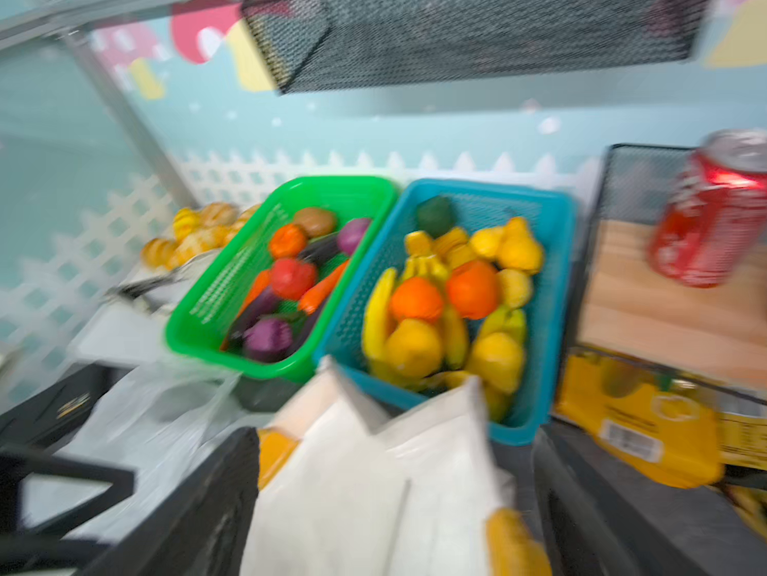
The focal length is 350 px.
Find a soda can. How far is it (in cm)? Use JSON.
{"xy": [737, 180], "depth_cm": 23.9}
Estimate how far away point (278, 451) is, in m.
0.254
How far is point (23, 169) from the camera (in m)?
0.592
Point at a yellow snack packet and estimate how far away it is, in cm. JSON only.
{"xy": [655, 428], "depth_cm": 31.9}
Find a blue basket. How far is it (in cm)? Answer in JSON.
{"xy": [487, 203], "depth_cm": 56.6}
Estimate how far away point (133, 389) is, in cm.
44.8
